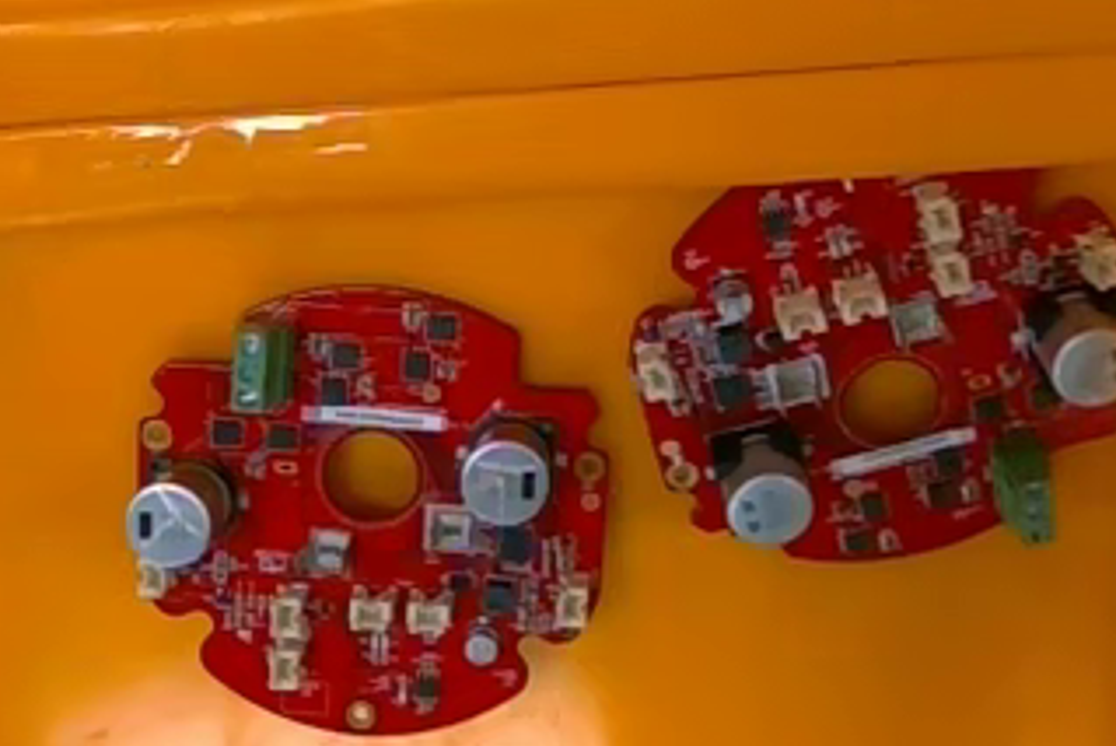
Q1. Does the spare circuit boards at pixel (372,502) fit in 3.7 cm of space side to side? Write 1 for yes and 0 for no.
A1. 0

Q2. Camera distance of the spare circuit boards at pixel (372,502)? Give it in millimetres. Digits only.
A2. 272

